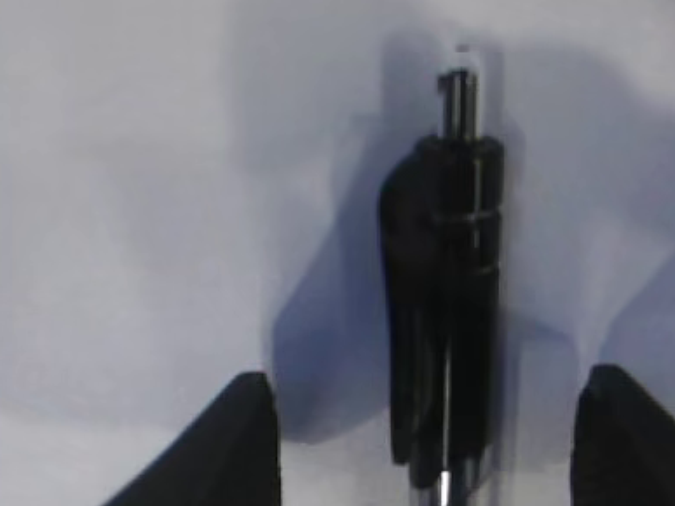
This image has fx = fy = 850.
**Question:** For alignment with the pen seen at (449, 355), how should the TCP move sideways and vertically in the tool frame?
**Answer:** Move 0.4 centimetres to the right and 1.1 centimetres up.

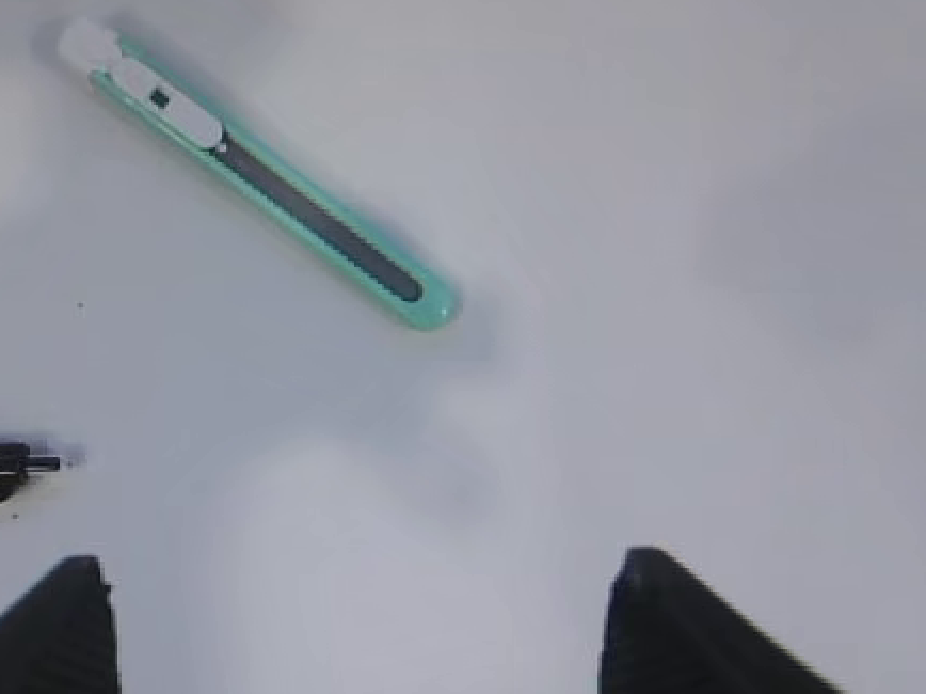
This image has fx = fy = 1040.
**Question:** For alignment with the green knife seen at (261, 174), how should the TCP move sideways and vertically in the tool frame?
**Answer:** Move 2.2 centimetres to the left and 0.2 centimetres up.

